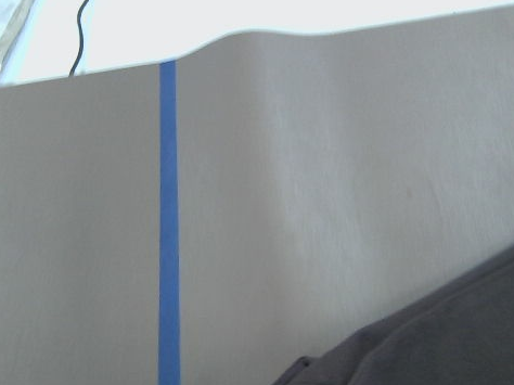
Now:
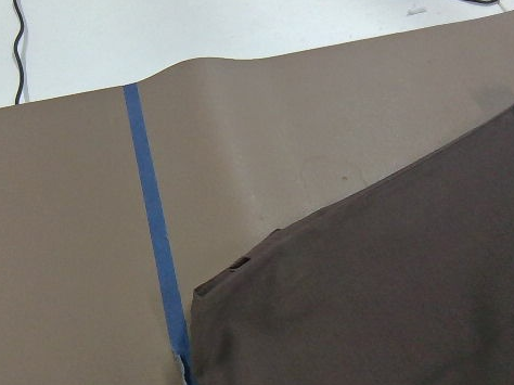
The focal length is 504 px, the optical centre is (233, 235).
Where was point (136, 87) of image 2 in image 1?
[174, 65]
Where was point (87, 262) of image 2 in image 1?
[87, 271]
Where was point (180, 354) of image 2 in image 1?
out of view
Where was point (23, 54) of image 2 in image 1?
[85, 21]
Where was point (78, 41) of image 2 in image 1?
[144, 9]
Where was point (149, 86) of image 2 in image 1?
[188, 65]
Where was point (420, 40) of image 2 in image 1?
out of view
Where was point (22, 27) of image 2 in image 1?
out of view
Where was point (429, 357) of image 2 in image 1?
out of view
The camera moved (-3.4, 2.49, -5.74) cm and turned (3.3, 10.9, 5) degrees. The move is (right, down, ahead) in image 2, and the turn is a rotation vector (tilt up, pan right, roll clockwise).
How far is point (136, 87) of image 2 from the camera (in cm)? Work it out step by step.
In image 1: (174, 65)
Lens distortion: small
Without the rotation = (174, 65) rotated by (-3.3, -10.9, -5) degrees = (61, 100)
Disparity in x = 61 - 136 = -75 px
Pixels from centre = 61 - 233 = -172 px
Depth = (focal length * move right - pixels from centre * move ahead) / disparity = (504 * (-3.4) - (-172) * (-5.74)) / (-75) = (-1713.6 - 987.28) / (-75) = -2700.88 / (-75) = 36.0 cm
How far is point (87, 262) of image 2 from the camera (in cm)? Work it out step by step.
In image 1: (87, 271)
Lens distortion: small
Without the rotation = (87, 271) rotated by (-3.3, -10.9, -5) degrees = (-20, 322)
Disparity in x = -20 - 87 = -107 px
Pixels from centre = -20 - 233 = -253 px
Depth = (focal length * move right - pixels from centre * move ahead) / disparity = (504 * (-3.4) - (-253) * (-5.74)) / (-107) = (-1713.6 - 1452.22) / (-107) = -3165.82 / (-107) = 29.6 cm
